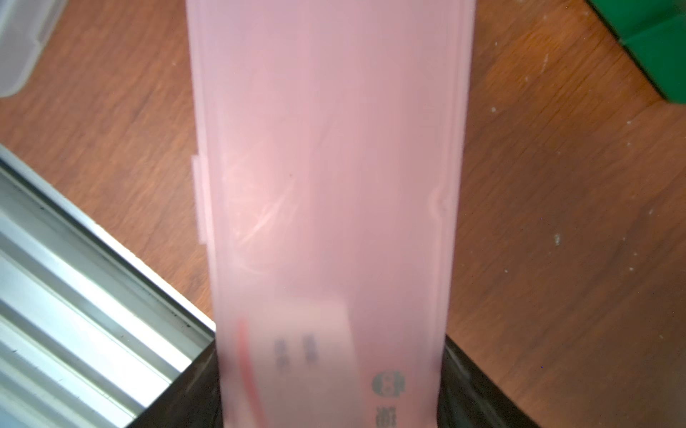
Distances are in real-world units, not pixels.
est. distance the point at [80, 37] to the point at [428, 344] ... 19 cm
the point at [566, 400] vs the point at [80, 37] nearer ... the point at [80, 37]
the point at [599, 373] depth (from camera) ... 15 cm
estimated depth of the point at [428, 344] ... 7 cm
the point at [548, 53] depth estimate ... 12 cm
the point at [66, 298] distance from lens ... 13 cm
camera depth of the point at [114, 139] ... 12 cm
